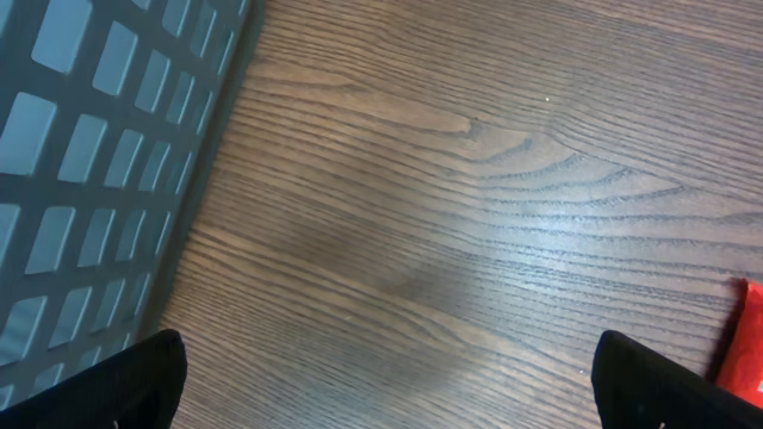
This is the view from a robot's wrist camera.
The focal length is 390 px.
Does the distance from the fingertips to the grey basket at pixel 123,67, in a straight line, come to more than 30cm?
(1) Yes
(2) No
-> (2) No
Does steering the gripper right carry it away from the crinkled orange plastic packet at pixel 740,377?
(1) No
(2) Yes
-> (1) No
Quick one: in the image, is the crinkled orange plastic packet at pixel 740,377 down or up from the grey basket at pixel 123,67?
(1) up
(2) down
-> (2) down
